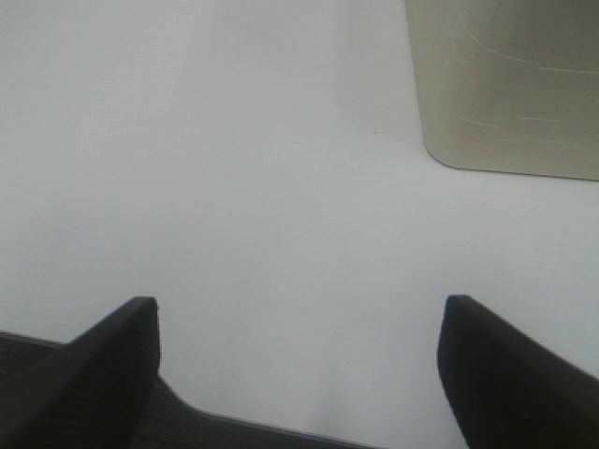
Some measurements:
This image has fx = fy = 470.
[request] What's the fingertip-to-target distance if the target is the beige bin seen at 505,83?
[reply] about 28.6 cm
